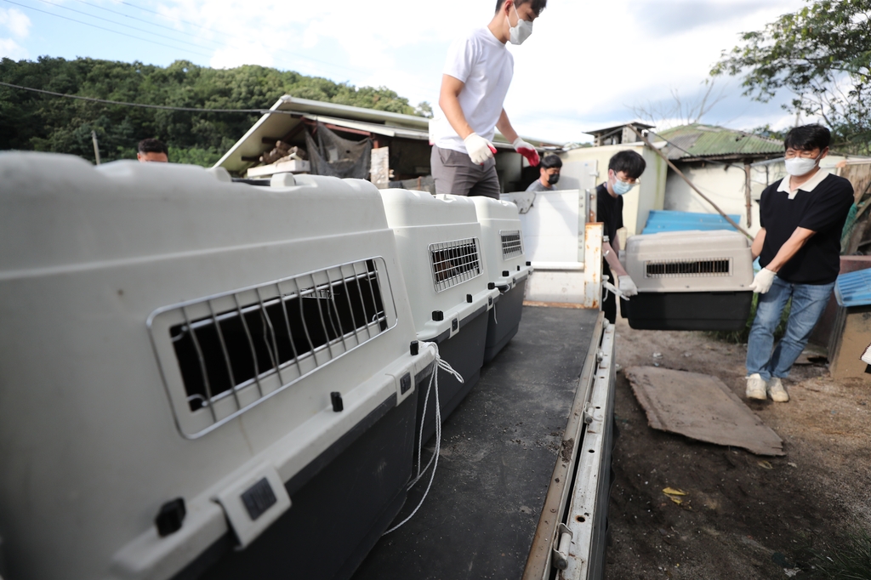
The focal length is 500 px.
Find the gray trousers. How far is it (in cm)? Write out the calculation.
Pixel: (463, 174)
Edges: (429, 161), (498, 187)
Size in pixels = √((498 - 429)² + (187 - 161)²) = 74 px
Actual size ≈ 34.9 cm
Distance from the camera = focal length × actual size / size in pixels = 500 × 34.9 / 74 = 235.8 cm
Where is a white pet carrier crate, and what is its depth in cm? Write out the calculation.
Pixel: (443, 285)
Edges: (428, 192), (459, 403)
Size in pixels = √((459 - 428)² + (403 - 192)²) = 213 px
Actual size ≈ 68.9 cm
Distance from the camera = focal length × actual size / size in pixels = 500 × 68.9 / 213 = 161.7 cm
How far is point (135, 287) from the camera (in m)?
0.868
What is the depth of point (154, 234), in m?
0.889
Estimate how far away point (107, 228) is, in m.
0.854
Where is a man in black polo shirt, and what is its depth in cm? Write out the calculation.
Pixel: (794, 258)
Edges: (765, 399), (820, 127)
Size in pixels = √((820 - 765)² + (399 - 127)²) = 278 px
Actual size ≈ 156.5 cm
Distance from the camera = focal length × actual size / size in pixels = 500 × 156.5 / 278 = 281.5 cm
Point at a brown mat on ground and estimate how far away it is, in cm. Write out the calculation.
Pixel: (700, 410)
Edges: (625, 372), (782, 446)
Size in pixels = √((782 - 625)² + (446 - 372)²) = 174 px
Actual size ≈ 107.8 cm
Distance from the camera = focal length × actual size / size in pixels = 500 × 107.8 / 174 = 309.8 cm
